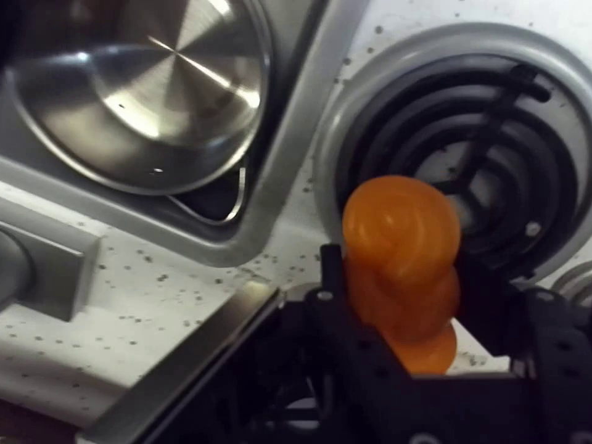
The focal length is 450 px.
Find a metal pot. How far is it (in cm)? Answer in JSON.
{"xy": [139, 73], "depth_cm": 21.3}
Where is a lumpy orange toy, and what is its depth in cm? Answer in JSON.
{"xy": [402, 229], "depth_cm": 15.0}
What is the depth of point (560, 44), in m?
0.187
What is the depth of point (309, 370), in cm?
12.1
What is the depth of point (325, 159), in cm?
20.8
